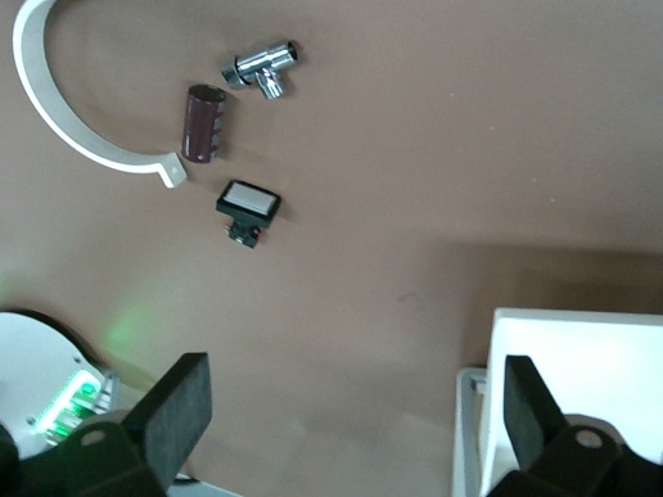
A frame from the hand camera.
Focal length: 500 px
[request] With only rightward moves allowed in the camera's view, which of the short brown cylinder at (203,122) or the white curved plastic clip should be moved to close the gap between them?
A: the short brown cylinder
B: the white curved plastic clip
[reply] B
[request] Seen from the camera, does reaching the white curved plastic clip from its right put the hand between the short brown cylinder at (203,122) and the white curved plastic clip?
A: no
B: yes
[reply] B
